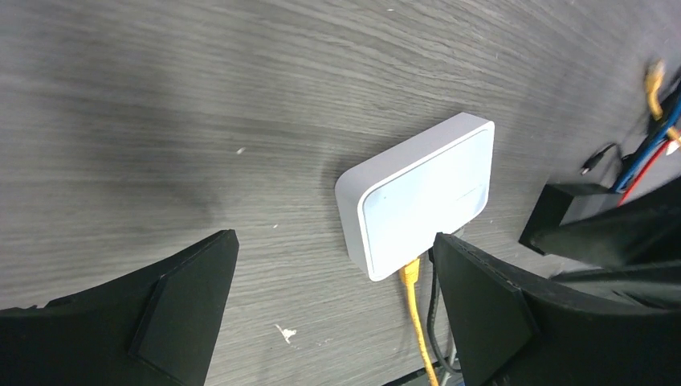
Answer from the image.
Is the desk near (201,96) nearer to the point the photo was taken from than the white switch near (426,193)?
yes

